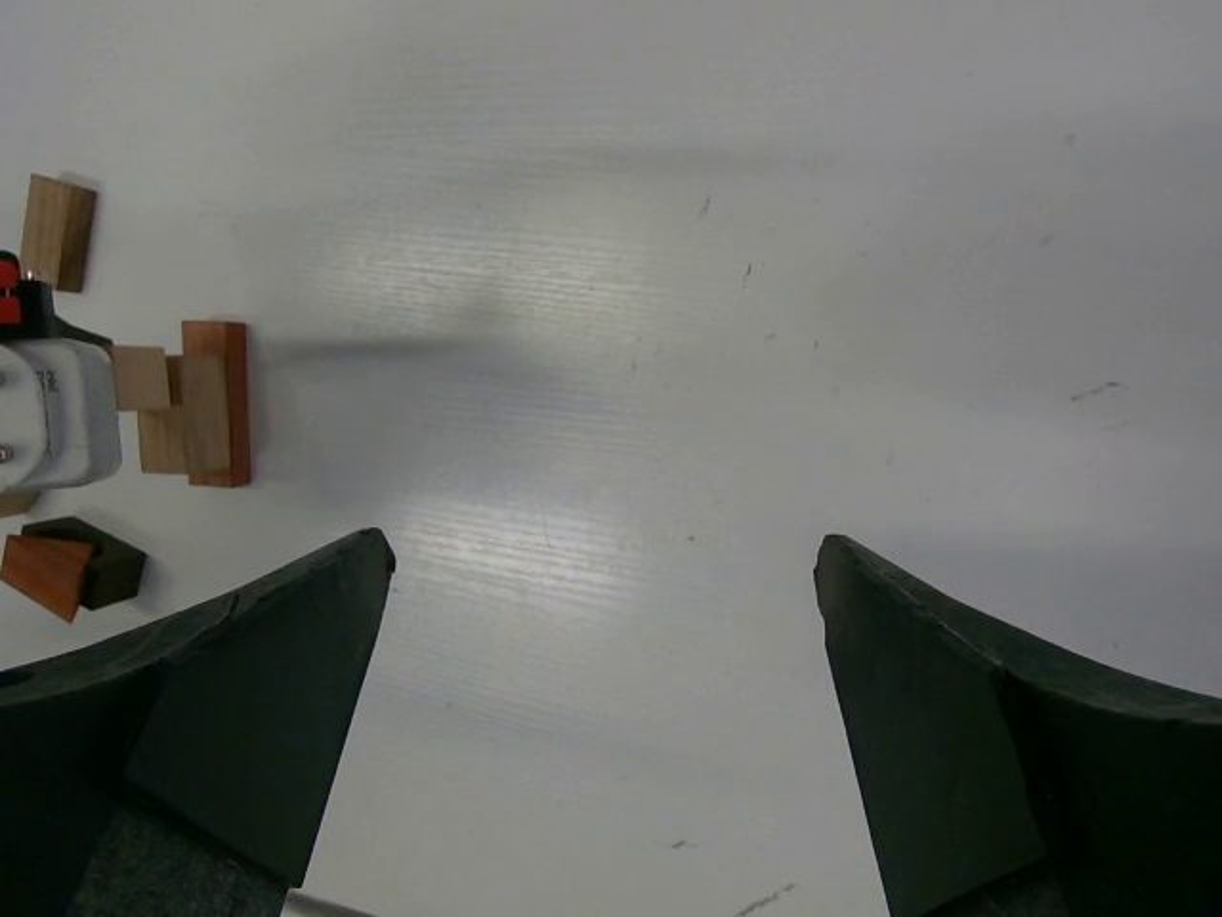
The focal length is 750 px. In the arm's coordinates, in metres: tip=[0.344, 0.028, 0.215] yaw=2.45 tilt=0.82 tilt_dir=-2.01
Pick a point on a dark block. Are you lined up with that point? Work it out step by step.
Dark block: at (117, 564)
Where the gripper would land if lowered straight down: (735, 455)
Gap right in the image ≈ -0.350 m
Gap up in the image ≈ -0.070 m
Image right, in the arm's axes = (cos(yaw), sin(yaw)) = (cos(2.45), sin(2.45)) = (-0.770, 0.638)
Image up, in the arm's axes = (-sin(yaw), cos(yaw)) = (-0.638, -0.770)
Move = gap right × image right + gap up × image up = -0.350 × (-0.770, 0.638) + (-0.070) × (-0.638, -0.770) = (0.314, -0.169) m
Target = tip + move = (0.344, 0.028) + (0.314, -0.169) = (0.658, -0.141) m
Length of the move = √(0.314² + (-0.169)²) = 0.357 m
Lined up (within 0.02 m)? 0.357 ≥ 0.02, so no
